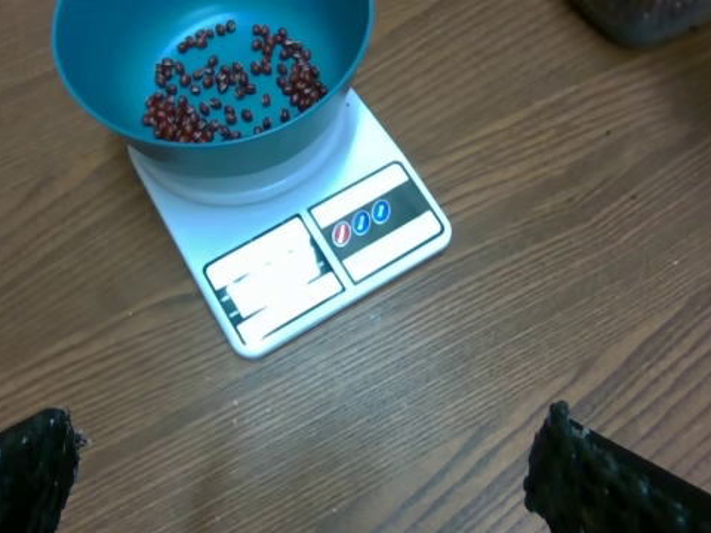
How far are the gripper fingertips from the scale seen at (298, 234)? Answer: 20.5 centimeters.
